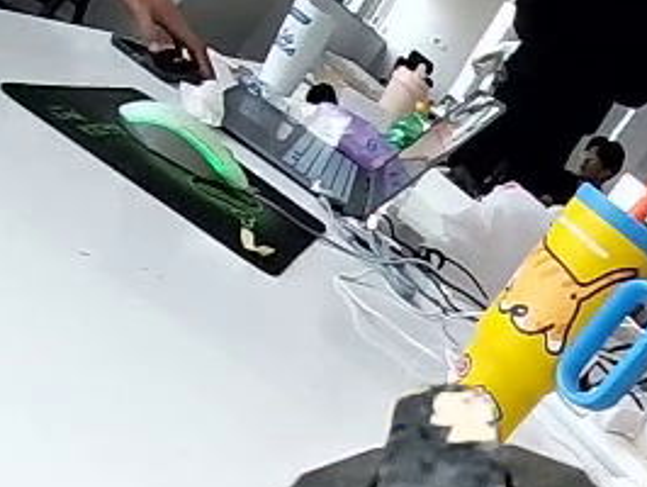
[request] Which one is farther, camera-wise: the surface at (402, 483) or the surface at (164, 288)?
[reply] surface at (164, 288)
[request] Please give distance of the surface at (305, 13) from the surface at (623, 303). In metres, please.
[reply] 1.139
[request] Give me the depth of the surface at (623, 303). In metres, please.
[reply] 0.491
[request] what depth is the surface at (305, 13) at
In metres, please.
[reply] 1.514
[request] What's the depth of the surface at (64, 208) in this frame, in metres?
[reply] 0.501
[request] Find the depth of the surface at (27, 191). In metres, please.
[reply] 0.495
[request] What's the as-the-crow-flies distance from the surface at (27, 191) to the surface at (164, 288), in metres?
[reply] 0.097
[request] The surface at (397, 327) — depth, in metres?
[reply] 0.712
